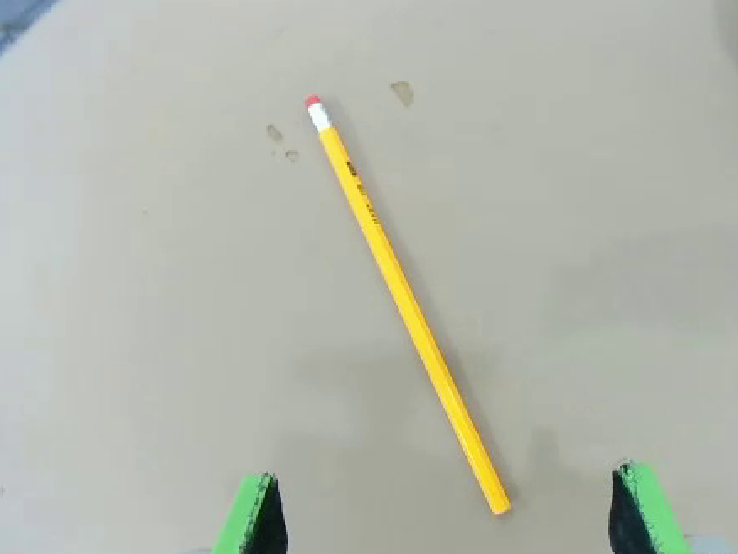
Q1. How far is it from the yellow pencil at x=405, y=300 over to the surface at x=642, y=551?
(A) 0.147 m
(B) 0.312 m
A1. A

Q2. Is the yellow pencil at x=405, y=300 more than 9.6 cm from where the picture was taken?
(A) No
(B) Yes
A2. B

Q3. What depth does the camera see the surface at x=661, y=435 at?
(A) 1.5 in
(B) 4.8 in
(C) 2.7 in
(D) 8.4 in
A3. D

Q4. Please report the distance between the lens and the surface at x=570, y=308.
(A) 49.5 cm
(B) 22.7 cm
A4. B

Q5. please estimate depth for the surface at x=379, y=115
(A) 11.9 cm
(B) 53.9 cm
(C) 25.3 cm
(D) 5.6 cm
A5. C

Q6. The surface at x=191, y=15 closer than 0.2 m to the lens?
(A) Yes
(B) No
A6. B

